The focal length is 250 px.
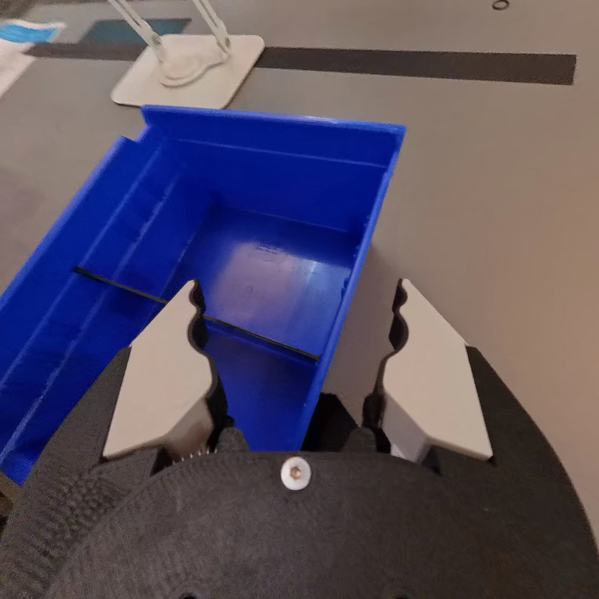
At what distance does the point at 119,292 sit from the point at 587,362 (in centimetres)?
36.8

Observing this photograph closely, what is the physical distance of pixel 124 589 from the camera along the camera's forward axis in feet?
0.120

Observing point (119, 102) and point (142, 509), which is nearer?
point (142, 509)

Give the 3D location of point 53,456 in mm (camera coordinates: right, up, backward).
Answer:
(-54, -35, -56)

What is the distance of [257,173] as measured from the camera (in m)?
0.225

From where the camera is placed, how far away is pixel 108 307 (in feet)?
0.707

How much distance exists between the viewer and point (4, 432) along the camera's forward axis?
17.0cm

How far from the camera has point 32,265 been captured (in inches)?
6.65

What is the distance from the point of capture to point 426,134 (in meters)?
0.272

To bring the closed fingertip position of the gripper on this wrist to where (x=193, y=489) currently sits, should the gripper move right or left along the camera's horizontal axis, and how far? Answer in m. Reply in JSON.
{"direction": "left", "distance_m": 0.020}

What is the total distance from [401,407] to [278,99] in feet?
1.326

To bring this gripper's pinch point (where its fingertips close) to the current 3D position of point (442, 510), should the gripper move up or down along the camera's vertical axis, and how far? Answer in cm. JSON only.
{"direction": "down", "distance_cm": 5.2}

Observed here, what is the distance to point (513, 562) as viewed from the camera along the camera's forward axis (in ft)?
0.129

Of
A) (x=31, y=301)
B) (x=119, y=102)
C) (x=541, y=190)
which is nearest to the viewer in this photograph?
(x=31, y=301)

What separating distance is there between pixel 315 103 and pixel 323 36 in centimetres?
13.9

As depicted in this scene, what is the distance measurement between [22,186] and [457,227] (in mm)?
586

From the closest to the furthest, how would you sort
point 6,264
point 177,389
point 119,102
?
point 177,389, point 6,264, point 119,102

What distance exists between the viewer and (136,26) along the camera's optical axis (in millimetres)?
377

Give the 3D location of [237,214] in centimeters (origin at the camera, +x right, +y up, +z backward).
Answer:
(-7.0, 9.6, -28.2)

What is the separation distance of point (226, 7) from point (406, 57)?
361mm

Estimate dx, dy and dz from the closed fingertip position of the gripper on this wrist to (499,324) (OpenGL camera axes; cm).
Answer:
(15.6, -3.5, -4.4)

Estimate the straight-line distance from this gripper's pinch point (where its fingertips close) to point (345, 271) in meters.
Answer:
0.092

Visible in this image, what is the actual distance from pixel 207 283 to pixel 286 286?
0.084 m

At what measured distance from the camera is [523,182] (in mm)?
232

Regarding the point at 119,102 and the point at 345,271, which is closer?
the point at 345,271

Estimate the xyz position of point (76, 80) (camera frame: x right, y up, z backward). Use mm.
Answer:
(-403, 396, -455)

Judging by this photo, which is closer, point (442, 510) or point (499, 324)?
point (442, 510)
